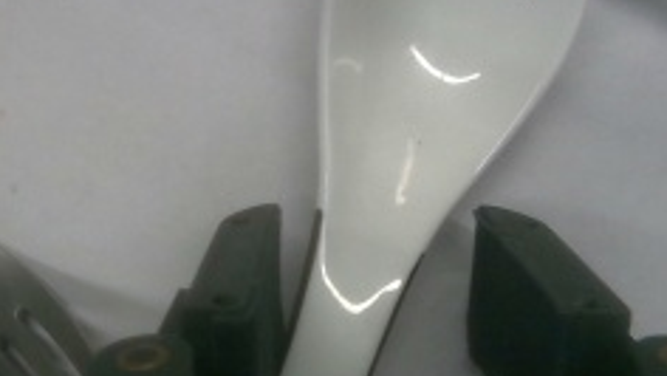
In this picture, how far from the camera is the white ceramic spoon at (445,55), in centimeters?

Approximately 8.8 cm.

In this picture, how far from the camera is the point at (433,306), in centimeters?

Approximately 11.0 cm.

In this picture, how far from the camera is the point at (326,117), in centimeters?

Approximately 9.4 cm.

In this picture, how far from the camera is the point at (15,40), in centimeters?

Approximately 11.8 cm.

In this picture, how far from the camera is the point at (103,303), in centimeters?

Approximately 10.9 cm.

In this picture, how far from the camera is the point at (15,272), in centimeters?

Approximately 10.8 cm.

